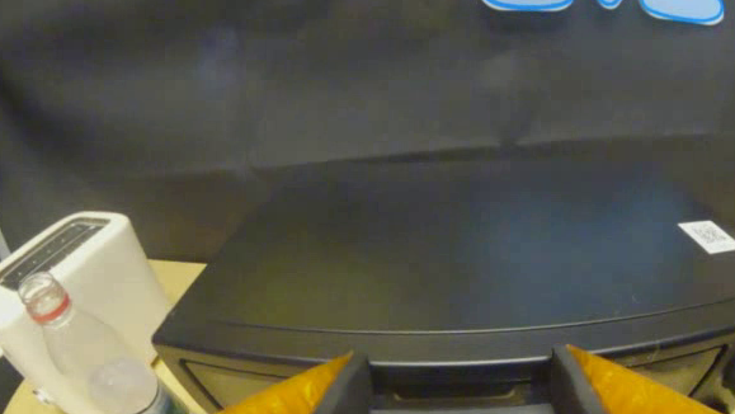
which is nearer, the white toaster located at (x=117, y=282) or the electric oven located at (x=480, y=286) The electric oven.
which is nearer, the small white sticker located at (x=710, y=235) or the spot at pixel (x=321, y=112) The small white sticker located at (x=710, y=235).
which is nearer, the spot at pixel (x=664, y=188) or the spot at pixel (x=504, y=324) The spot at pixel (x=504, y=324).
